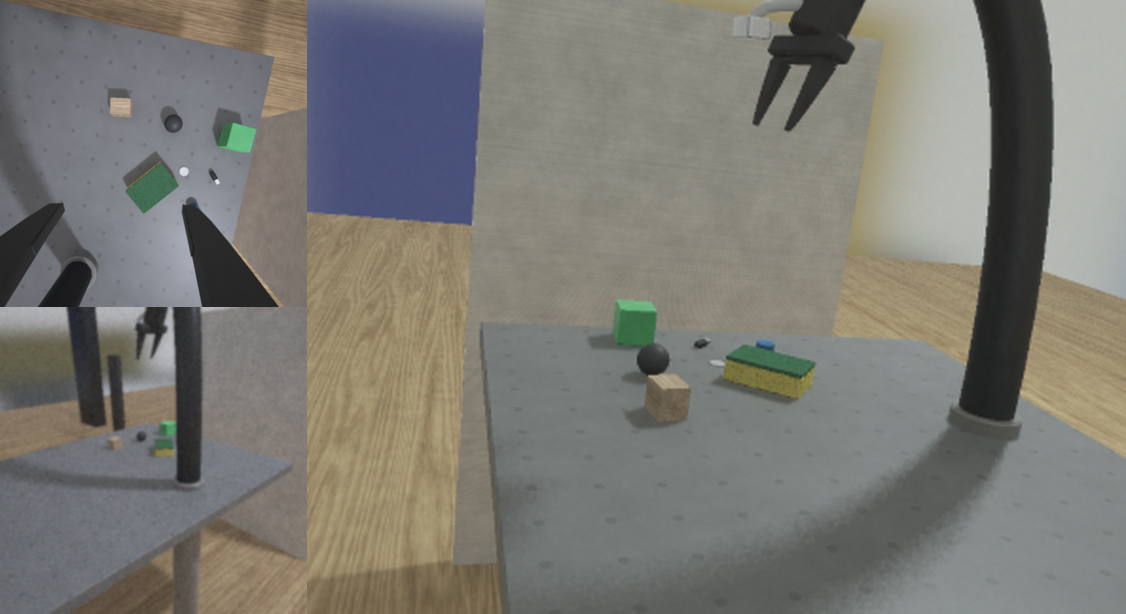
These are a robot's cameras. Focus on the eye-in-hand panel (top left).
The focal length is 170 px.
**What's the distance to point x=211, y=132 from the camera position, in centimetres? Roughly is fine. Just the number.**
43

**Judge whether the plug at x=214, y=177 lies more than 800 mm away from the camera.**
No

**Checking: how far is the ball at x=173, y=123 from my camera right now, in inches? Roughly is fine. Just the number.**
15

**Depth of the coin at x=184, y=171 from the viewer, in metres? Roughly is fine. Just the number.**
0.43

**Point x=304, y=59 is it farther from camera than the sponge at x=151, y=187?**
Yes

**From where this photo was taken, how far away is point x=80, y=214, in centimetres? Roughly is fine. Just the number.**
43

